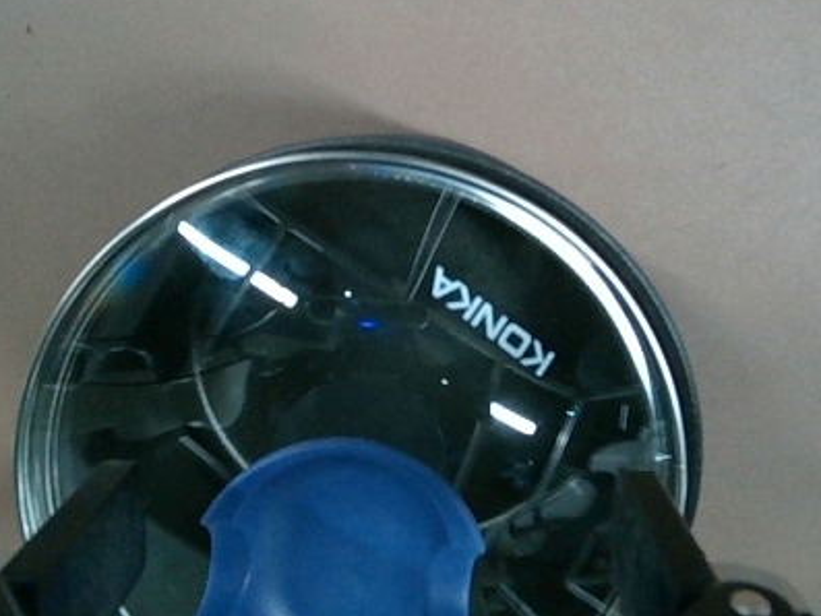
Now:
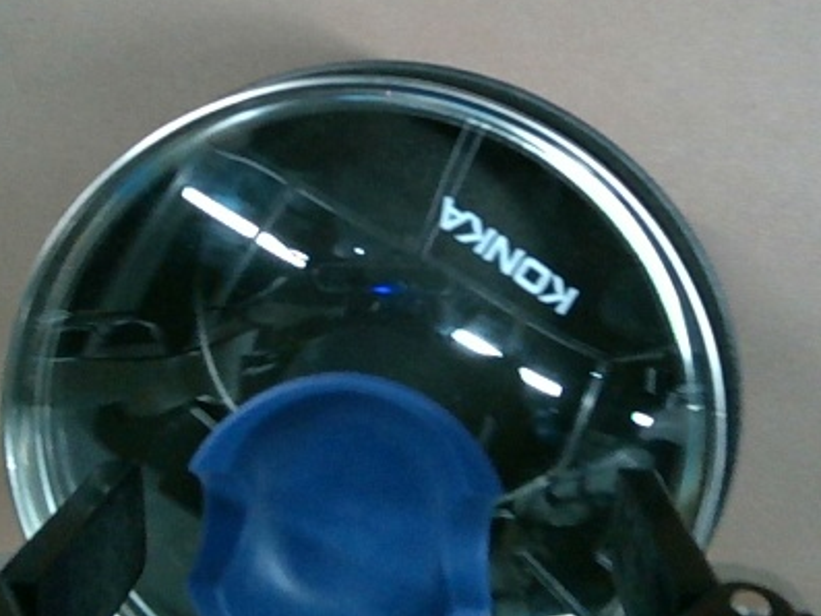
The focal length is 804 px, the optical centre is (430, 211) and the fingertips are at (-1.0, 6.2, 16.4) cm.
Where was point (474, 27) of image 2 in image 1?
[463, 85]
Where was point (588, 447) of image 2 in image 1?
[560, 480]
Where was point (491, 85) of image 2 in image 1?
[481, 162]
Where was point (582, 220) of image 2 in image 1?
[561, 285]
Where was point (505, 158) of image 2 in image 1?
[492, 224]
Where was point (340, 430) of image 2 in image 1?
[337, 490]
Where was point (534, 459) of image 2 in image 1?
[511, 499]
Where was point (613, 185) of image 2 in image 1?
[590, 256]
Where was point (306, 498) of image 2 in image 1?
[306, 549]
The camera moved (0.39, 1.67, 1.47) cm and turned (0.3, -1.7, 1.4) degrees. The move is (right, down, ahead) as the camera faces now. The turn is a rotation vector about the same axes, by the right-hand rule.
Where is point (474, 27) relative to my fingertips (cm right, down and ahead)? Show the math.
In image 1: (463, 85)
Lens distortion: small
Corrected for the turn = (463, 85) rotated by (-0.3, 1.7, -1.4) degrees = (484, 88)
Parallax in y = 88 - 27 = 61 px
Pixels from centre = 88 - 211 = -123 px
Depth = (focal length * move down - pixels from centre * move ahead) / parallax = (804 * 1.67 - (-123) * 1.47) / 61 = (1342.68 - (-180.81)) / 61 = 1523.49 / 61 = 25.0 cm
Right of the camera = (x - centre x) * depth / focal length = (474 - 430) * 25.0 / 804 = 1.4 cm
Down from the camera = (y - centre y) * depth / focal length = (27 - 211) * 25.0 / 804 = -5.7 cm
From the fingertips = (right, down, depth) - fingertips = (1.4, -5.7, 25.0) - (-1.0, 6.2, 16.4) = (2.4, -11.9, 8.6) cm
Between the fingers? no
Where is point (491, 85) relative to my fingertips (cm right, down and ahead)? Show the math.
In image 1: (481, 162)
Lens distortion: small
Corrected for the turn = (481, 162) rotated by (-0.3, 1.7, -1.4) degrees = (504, 165)
Parallax in y = 165 - 85 = 80 px
Pixels from centre = 165 - 211 = -46 px
Depth = (focal length * move down - pixels from centre * move ahead) / parallax = (804 * 1.67 - (-46) * 1.47) / 80 = (1342.68 - (-67.62)) / 80 = 1410.3 / 80 = 17.6 cm
Right of the camera = (x - centre x) * depth / focal length = (491 - 430) * 17.6 / 804 = 1.3 cm
Down from the camera = (y - centre y) * depth / focal length = (85 - 211) * 17.6 / 804 = -2.8 cm
From the fingertips = (right, down, depth) - fingertips = (1.3, -2.8, 17.6) - (-1.0, 6.2, 16.4) = (2.3, -9.0, 1.2) cm
Between the fingers? no
